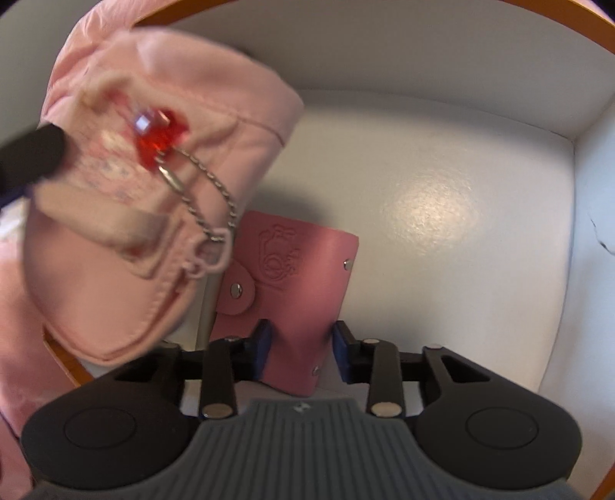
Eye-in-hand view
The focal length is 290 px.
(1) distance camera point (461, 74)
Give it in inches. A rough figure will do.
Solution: The range from the camera to point (461, 74) is 4 in.
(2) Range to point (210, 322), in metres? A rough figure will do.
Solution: The camera is separated from point (210, 322) by 0.17 m.
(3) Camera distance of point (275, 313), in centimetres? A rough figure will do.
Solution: From the lens, point (275, 313) is about 15 cm away.
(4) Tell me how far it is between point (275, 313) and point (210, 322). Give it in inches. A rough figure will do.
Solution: The distance separating point (275, 313) and point (210, 322) is roughly 2 in.
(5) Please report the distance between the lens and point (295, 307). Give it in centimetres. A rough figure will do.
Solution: The distance between the lens and point (295, 307) is 14 cm.
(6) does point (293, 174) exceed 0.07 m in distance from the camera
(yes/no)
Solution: yes
